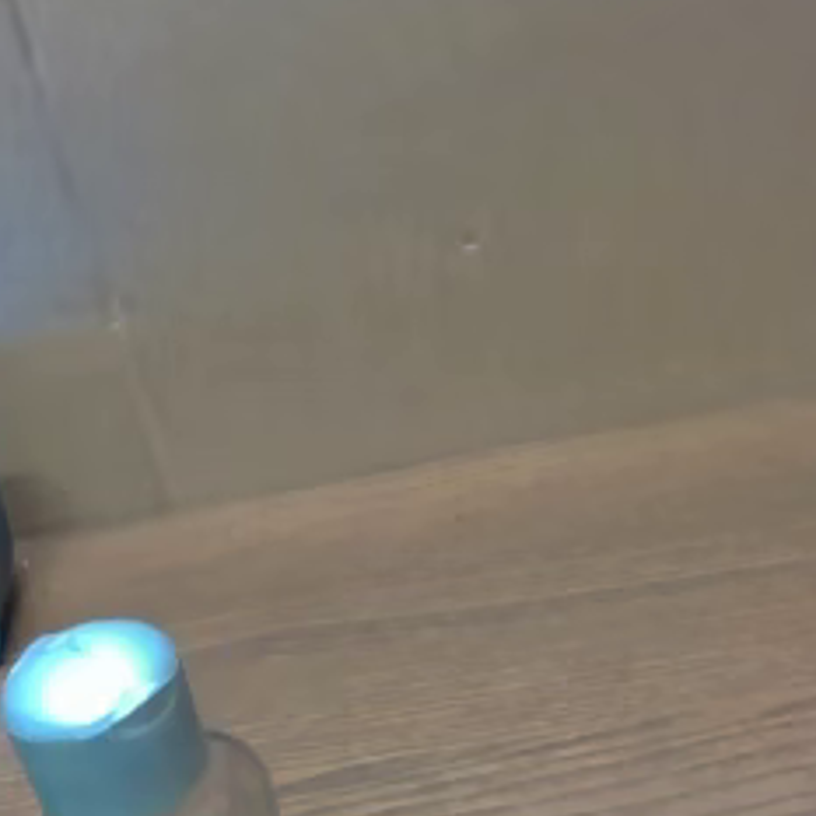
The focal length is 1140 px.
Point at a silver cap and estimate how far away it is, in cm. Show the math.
Location: (99, 702)
Opposite edges: (19, 757), (191, 699)
Size in pixels = √((191 − 19)² + (757 − 699)²) = 182 px
Real size ≈ 2.9 cm
Distance = focal length × real size / size in pixels = 1140 × 2.9 / 182 = 18.2 cm
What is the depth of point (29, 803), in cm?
43.3
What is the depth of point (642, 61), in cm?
54.1
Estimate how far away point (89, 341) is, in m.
0.623
